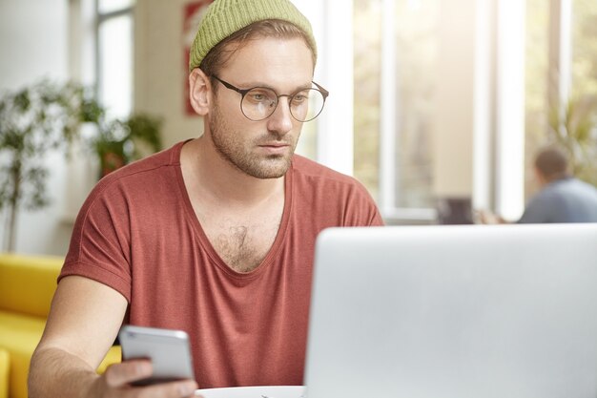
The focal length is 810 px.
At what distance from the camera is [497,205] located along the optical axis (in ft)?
18.3

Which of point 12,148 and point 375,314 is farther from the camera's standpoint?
point 12,148

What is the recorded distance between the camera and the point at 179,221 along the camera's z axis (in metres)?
1.57

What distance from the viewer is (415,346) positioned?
0.94m

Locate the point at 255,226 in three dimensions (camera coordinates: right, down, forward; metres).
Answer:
(-0.09, 0.05, 1.61)

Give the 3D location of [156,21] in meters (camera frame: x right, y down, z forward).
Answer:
(-1.35, -1.69, 7.75)

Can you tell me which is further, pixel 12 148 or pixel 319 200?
pixel 12 148

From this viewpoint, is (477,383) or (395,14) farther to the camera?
(395,14)

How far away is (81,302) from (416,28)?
512 cm

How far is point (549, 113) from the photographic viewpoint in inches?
190

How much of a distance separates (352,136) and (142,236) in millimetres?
5211

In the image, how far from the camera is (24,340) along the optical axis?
3635 millimetres

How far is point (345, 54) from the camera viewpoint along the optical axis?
22.0 ft

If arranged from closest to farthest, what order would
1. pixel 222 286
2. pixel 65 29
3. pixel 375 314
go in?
1. pixel 375 314
2. pixel 222 286
3. pixel 65 29

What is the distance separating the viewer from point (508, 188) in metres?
5.64

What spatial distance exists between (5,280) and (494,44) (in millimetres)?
3518

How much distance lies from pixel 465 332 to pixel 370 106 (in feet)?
18.4

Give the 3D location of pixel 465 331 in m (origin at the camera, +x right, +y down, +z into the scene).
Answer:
(0.20, 0.16, 0.96)

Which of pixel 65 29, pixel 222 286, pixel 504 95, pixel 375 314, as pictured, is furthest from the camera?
pixel 65 29

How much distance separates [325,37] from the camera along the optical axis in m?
6.71

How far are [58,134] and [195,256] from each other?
668 centimetres

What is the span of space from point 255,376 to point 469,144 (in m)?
4.34

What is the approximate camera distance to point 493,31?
5.59 meters
